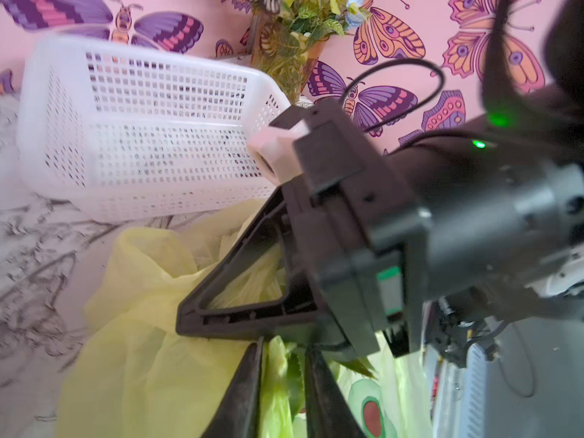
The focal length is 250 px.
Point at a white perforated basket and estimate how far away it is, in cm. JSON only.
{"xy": [138, 122], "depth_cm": 43.0}
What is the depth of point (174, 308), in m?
0.135
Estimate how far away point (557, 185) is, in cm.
7.5
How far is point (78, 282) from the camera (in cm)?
28.0
